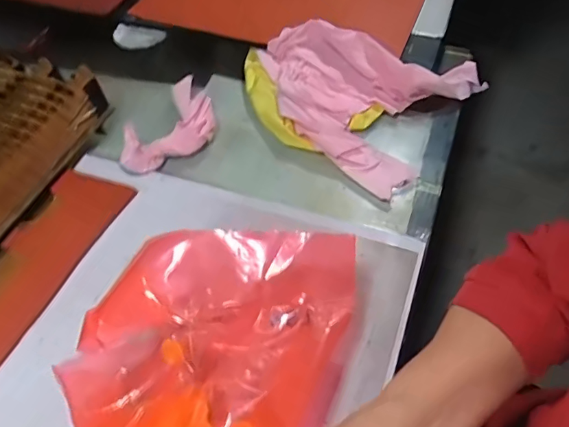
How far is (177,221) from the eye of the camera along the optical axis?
0.520 m

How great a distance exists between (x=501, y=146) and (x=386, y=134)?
121.8 cm

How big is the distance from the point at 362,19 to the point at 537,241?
63.5 centimetres

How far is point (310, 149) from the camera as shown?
21.73 inches

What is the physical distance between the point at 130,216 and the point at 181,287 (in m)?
0.179

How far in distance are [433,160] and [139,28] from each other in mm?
486

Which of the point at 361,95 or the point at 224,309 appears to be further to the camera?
the point at 361,95

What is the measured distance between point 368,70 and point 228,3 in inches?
18.14

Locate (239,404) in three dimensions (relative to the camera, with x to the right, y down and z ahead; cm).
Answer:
(-3.5, 15.1, 37.0)

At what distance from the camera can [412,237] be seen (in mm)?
463

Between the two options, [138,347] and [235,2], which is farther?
[235,2]

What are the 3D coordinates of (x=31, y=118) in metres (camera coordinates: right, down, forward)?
(-0.261, -0.098, 0.516)

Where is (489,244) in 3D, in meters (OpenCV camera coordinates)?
(0.566, 0.084, 1.238)

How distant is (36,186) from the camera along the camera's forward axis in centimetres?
52.3

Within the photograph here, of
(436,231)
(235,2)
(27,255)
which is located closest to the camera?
(27,255)

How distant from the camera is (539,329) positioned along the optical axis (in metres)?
0.301

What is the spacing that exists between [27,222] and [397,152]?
41.3cm

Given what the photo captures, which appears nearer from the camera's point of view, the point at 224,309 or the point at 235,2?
the point at 224,309

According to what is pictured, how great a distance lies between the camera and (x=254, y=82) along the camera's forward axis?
0.617m

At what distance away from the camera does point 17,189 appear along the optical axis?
1.648 ft

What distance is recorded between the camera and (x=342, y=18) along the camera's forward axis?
0.851m

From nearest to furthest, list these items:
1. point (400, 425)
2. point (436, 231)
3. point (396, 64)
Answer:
point (400, 425), point (396, 64), point (436, 231)

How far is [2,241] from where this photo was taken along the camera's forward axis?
0.499 m
